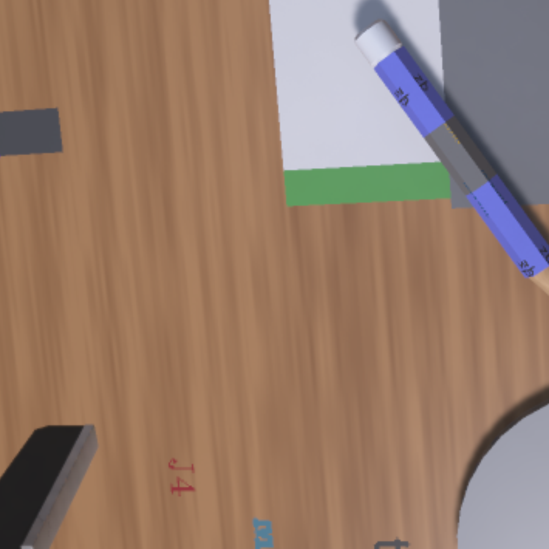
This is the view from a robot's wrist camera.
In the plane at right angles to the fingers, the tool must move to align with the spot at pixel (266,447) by four centimetres to the left and nine centimetres down.
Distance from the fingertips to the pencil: eleven centimetres.
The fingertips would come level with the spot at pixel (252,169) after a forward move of twelve centimetres.
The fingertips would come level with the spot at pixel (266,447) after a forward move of ten centimetres.
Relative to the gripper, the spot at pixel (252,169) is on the left.
